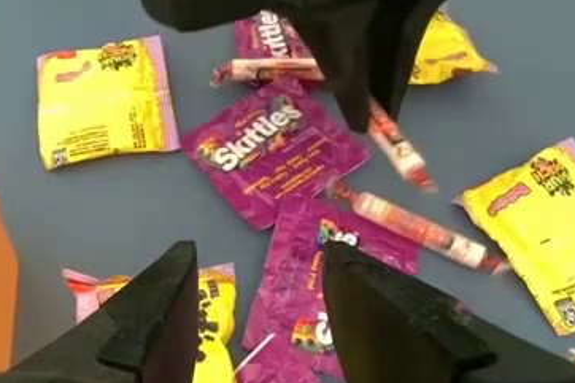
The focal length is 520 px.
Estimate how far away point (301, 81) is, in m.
0.310
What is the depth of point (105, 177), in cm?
28.0
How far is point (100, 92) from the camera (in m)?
0.295
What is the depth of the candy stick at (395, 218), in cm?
25.1
